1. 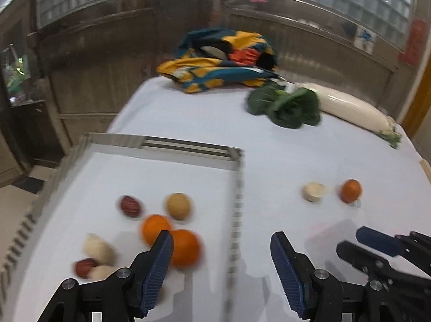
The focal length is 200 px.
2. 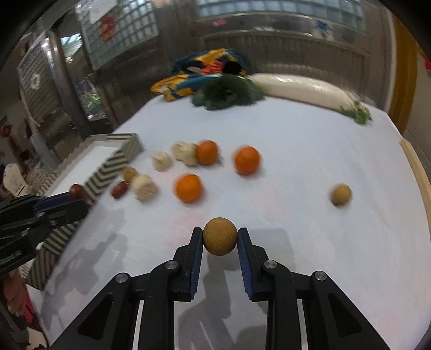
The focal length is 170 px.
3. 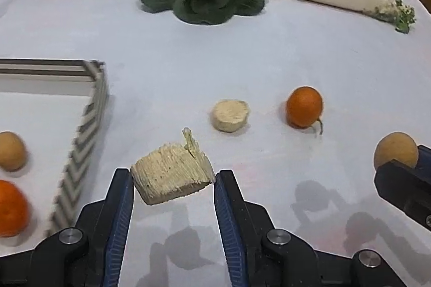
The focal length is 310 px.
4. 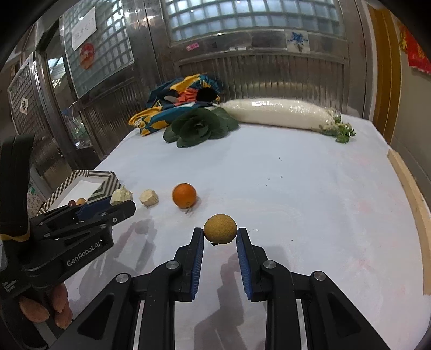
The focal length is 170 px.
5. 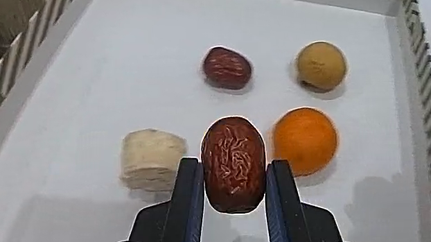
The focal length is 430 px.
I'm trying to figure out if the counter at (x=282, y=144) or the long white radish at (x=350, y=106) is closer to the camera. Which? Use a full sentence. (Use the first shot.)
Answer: Of the counter at (x=282, y=144) and the long white radish at (x=350, y=106), the one in front from the camera's view is the counter.
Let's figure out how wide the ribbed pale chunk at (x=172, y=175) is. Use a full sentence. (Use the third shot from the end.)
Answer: The ribbed pale chunk at (x=172, y=175) measures 2.9 cm across.
